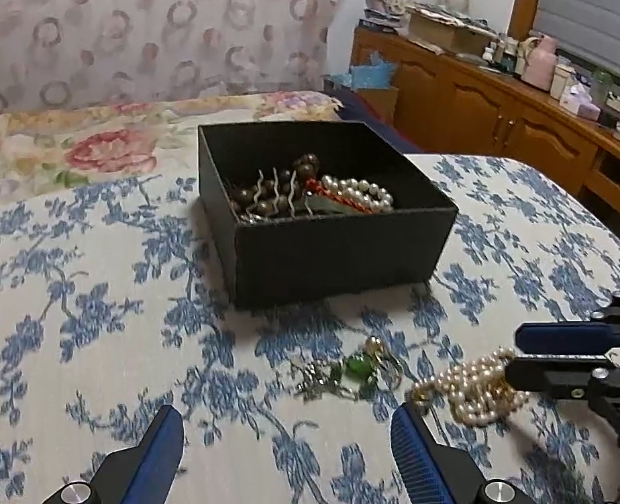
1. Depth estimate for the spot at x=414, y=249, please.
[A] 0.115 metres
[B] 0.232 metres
B
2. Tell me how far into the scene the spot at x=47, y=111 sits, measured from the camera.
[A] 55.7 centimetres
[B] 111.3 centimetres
B
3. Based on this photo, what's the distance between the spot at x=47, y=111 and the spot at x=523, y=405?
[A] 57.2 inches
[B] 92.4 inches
A
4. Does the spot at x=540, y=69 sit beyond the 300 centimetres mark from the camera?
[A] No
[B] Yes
A
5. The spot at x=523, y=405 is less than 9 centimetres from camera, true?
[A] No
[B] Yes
A
